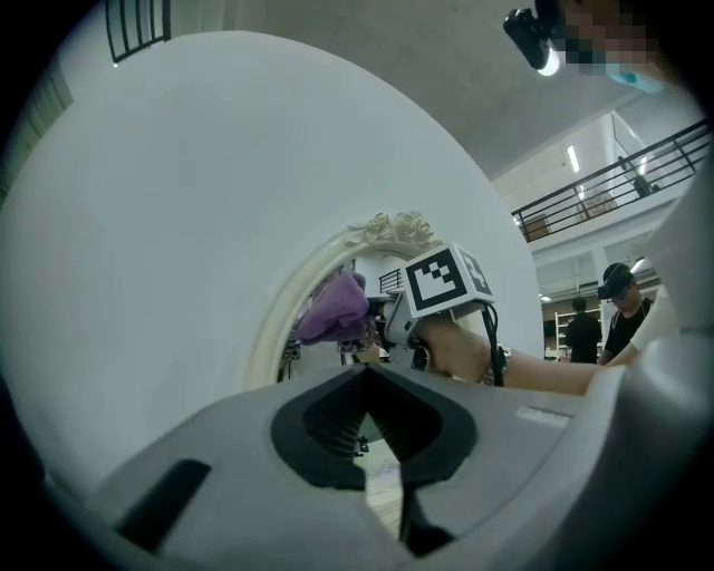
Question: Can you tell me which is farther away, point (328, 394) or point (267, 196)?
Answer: point (267, 196)

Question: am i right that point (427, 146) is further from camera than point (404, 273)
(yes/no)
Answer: yes

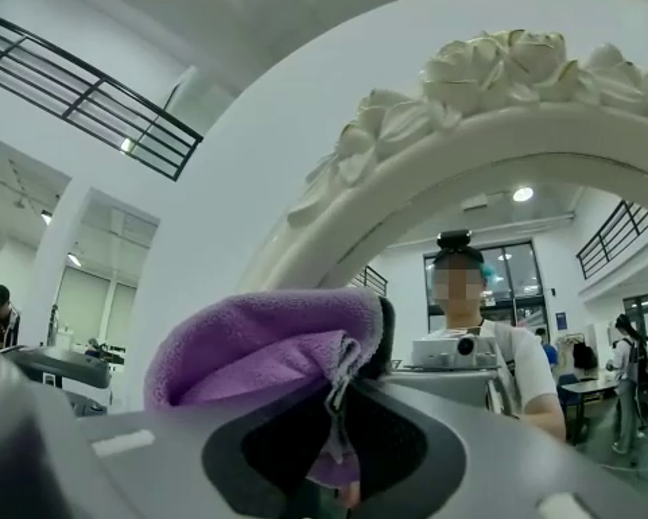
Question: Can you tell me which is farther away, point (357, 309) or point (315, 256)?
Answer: point (315, 256)

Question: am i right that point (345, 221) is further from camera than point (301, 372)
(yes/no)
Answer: yes

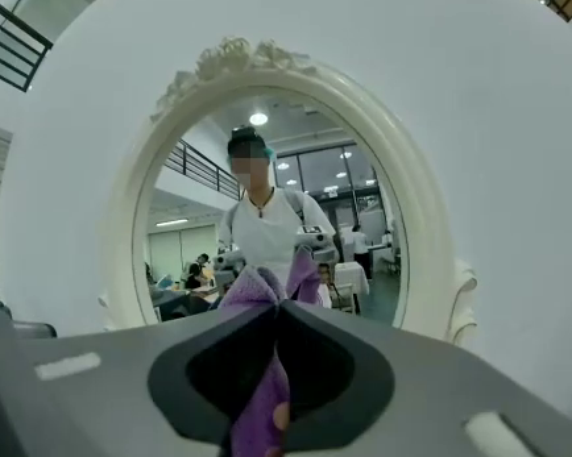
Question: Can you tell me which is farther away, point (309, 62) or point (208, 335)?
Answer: point (309, 62)

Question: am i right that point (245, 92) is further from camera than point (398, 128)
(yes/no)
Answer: yes

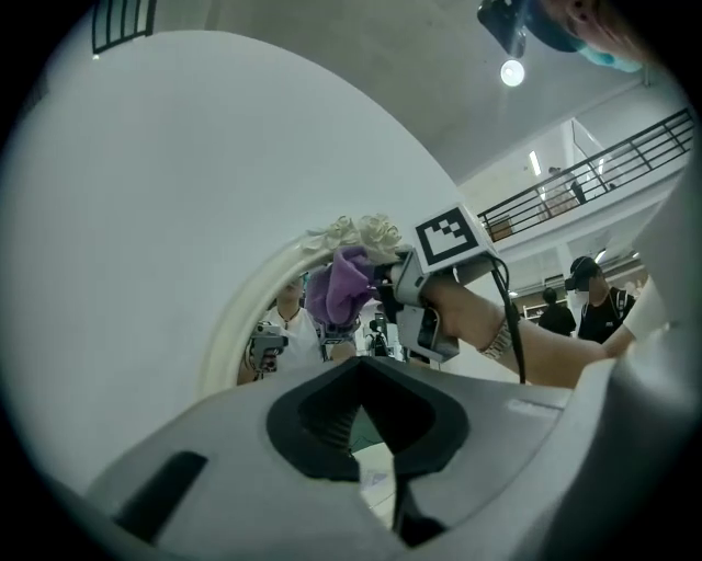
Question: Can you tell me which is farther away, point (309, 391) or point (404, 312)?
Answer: point (404, 312)

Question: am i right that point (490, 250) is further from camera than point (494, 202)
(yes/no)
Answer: no

